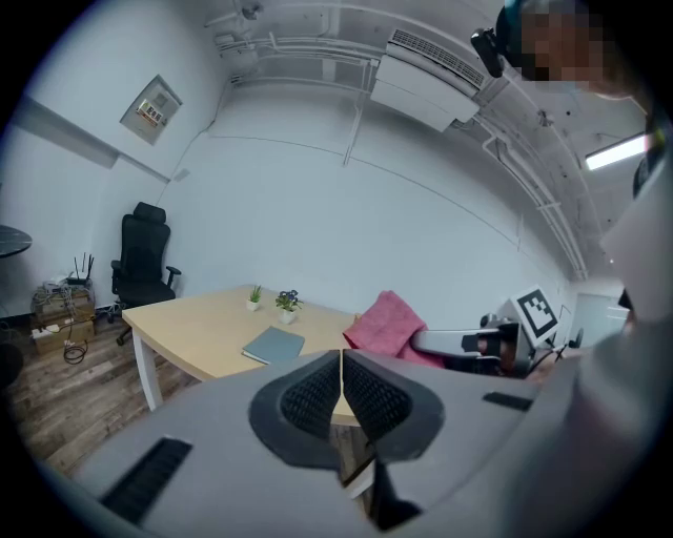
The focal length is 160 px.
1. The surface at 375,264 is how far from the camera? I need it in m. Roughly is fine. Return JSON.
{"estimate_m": 1.4}
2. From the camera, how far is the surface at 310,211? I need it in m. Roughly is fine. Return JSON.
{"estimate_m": 1.4}
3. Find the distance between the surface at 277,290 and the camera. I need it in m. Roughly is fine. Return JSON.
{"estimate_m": 1.3}
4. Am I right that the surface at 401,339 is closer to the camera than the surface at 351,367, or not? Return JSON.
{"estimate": false}
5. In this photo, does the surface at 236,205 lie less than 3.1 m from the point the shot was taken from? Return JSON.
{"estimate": true}
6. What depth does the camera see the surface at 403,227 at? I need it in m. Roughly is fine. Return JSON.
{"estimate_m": 1.4}
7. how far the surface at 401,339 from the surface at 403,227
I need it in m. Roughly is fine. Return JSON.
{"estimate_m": 1.4}
